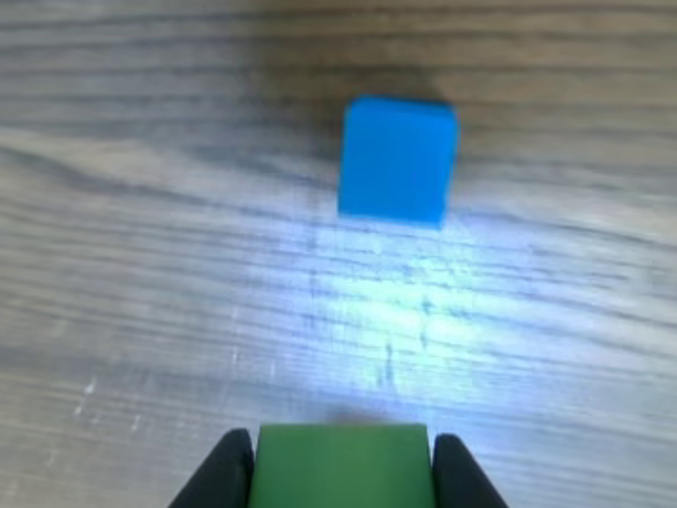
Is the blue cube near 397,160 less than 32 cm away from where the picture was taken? yes
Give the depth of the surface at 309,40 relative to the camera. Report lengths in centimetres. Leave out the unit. 17
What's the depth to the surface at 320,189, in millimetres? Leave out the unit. 181
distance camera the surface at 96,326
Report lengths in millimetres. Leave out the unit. 202
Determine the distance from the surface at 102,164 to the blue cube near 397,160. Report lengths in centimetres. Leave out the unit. 9
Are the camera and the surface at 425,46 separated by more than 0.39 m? no
